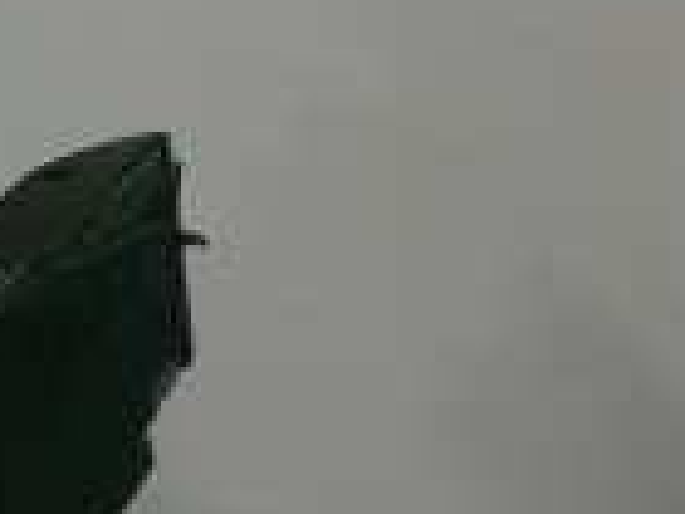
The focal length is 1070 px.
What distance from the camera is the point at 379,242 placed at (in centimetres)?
15.4

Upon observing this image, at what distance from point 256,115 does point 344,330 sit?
4.0 centimetres

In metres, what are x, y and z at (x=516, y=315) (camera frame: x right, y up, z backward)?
(0.024, -0.008, -0.146)

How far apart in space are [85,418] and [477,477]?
0.220 ft

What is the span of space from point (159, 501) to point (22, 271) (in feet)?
0.23

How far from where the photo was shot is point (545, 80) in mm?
164

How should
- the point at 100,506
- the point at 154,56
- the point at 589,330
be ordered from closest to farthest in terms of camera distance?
the point at 100,506 → the point at 589,330 → the point at 154,56

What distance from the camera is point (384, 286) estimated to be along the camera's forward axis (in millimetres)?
151

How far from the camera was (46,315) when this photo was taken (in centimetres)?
7.6

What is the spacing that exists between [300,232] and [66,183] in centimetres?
7.1

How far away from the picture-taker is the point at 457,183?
0.515 feet

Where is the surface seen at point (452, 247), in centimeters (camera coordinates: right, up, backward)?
(1.6, 0.1, -15.2)

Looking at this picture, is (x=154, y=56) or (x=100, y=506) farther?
(x=154, y=56)

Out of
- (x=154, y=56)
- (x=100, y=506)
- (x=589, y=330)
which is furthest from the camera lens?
(x=154, y=56)

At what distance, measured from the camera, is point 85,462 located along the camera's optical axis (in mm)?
82

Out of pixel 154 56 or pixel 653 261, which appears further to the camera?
pixel 154 56

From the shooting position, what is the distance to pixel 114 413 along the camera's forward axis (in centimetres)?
8.5

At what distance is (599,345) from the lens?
0.14 m

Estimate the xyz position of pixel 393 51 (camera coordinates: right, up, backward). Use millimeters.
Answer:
(9, 33, -171)

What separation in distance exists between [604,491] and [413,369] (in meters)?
0.03

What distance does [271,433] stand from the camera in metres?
0.14

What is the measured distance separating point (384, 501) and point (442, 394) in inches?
0.61

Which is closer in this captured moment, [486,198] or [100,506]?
[100,506]
